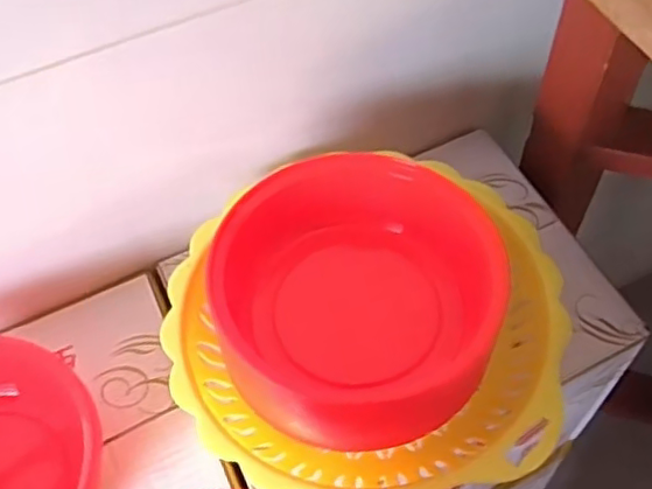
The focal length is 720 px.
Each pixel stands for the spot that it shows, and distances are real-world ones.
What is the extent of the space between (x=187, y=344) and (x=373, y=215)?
0.464 ft

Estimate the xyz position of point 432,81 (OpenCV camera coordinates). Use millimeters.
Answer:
(88, -135, 585)

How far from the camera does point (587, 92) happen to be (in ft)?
1.587

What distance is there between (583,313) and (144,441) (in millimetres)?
320

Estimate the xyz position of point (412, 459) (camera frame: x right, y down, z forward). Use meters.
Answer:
(0.054, 0.134, 0.444)

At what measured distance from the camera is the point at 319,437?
1.315ft

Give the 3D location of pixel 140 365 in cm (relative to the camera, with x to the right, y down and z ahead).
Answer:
(-13.2, 8.6, 52.1)

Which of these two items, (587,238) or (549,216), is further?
(587,238)

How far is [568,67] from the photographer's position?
486mm

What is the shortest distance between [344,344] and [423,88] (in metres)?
0.249

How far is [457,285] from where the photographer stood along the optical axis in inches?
17.69

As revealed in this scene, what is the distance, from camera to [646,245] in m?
1.405

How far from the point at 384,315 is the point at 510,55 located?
9.87 inches

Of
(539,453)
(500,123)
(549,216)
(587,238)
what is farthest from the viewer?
(587,238)

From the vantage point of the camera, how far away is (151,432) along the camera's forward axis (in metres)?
0.496

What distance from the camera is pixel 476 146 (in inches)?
23.56

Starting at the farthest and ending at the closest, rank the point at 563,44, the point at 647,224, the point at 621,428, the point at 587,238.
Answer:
the point at 587,238, the point at 647,224, the point at 621,428, the point at 563,44

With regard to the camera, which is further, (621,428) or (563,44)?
(621,428)

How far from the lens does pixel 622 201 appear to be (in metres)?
1.417

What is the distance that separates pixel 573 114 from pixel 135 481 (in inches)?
15.45

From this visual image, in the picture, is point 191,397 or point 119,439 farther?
point 119,439

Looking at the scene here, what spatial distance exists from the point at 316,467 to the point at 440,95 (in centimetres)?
32.0

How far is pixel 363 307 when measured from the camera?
18.02 inches
